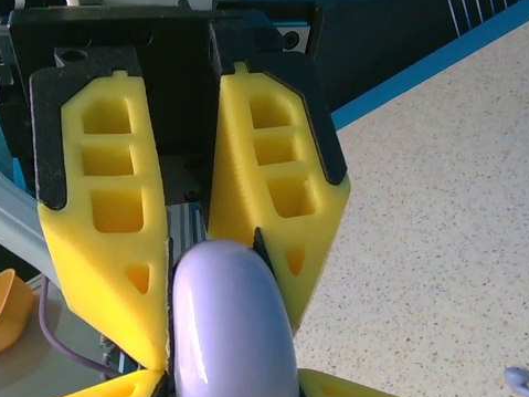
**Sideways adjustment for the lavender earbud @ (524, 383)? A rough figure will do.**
right: 0.23 m

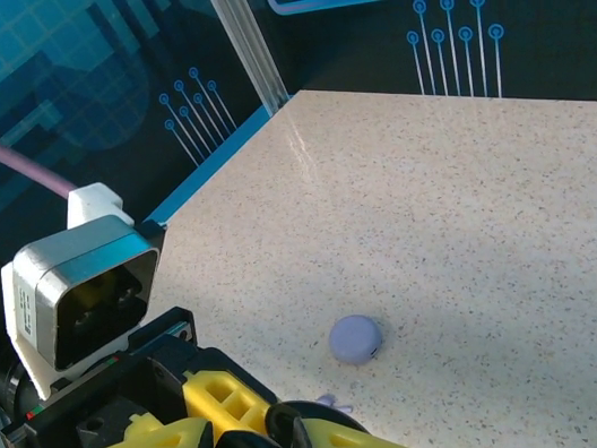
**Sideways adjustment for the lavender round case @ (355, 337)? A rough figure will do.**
right: 0.10 m

